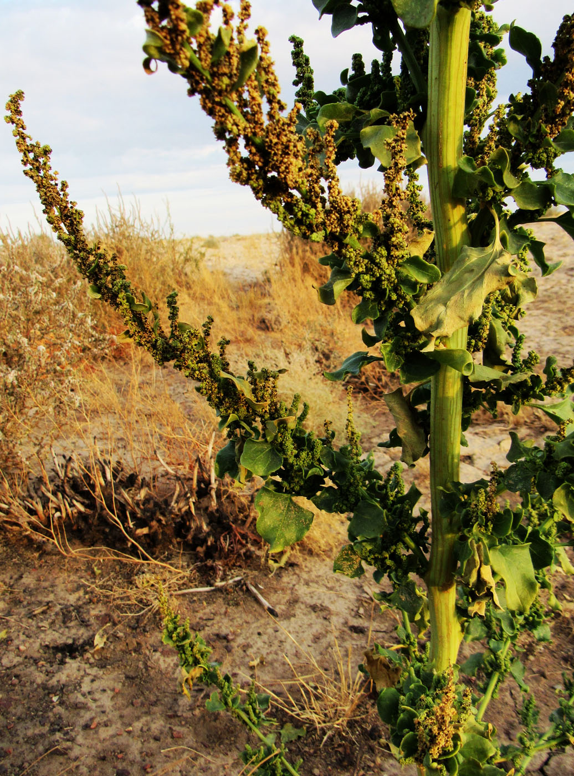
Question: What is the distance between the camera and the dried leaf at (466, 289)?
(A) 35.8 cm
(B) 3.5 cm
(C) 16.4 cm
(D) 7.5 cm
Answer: A

